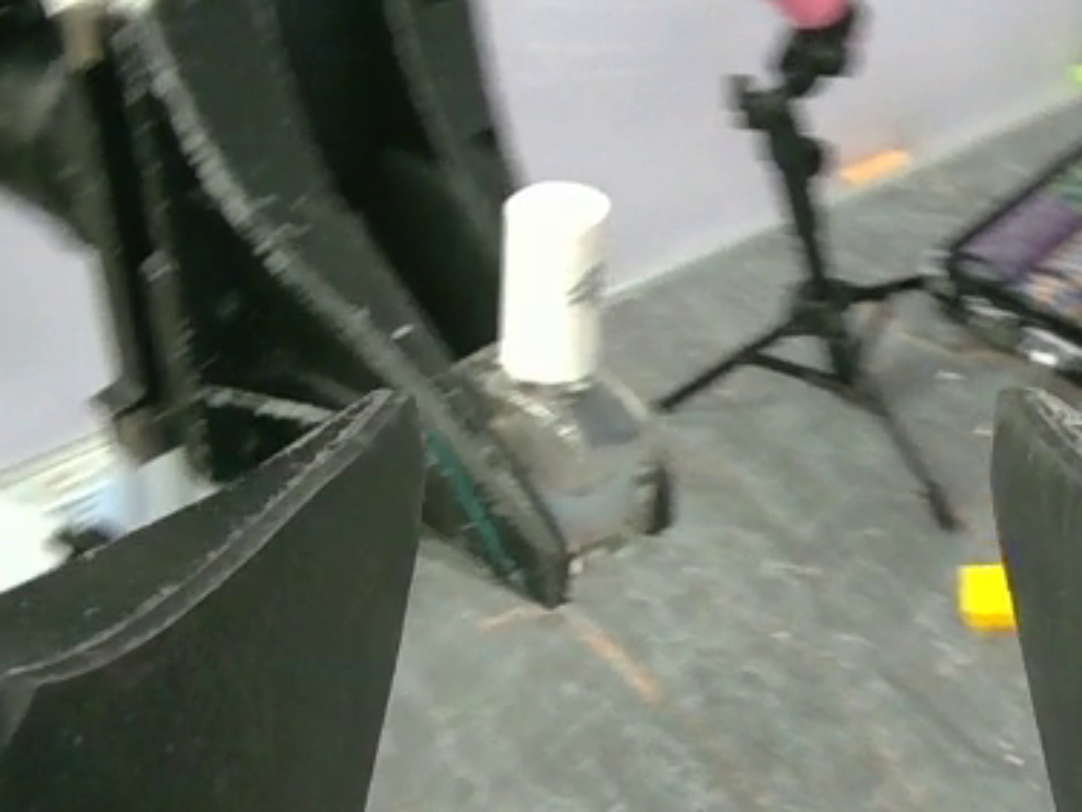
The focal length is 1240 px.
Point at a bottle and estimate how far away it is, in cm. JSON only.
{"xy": [569, 420], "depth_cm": 21.1}
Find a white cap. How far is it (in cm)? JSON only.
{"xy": [552, 262], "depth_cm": 19.6}
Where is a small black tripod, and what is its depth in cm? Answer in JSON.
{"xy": [813, 55], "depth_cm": 56.7}
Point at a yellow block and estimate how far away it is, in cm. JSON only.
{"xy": [974, 592], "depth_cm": 55.9}
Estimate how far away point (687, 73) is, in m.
0.83
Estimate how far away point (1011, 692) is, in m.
0.53
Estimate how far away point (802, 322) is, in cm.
65.3
